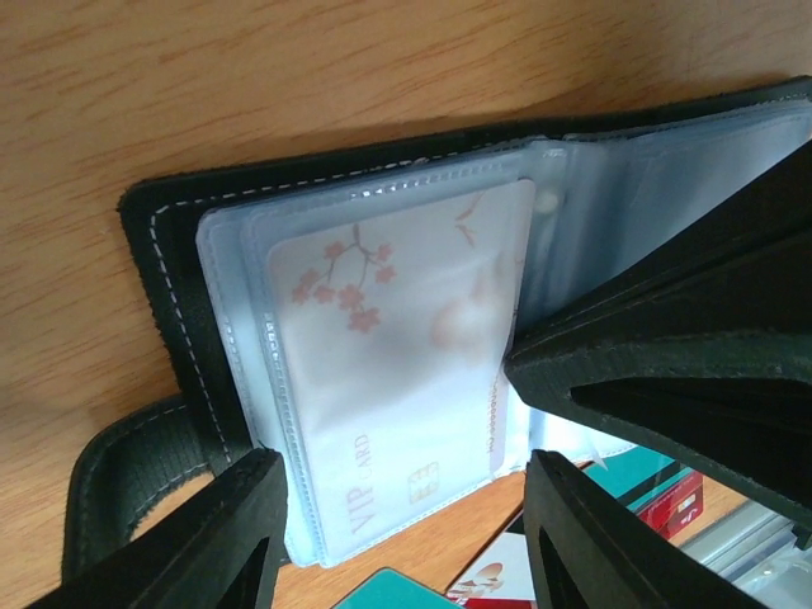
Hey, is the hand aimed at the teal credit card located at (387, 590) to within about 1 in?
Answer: No.
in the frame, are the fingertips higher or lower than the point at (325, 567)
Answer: Higher.
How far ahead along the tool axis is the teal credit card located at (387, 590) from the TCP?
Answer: Roughly 3.5 cm.
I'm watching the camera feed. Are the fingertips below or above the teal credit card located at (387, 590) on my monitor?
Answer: Above.
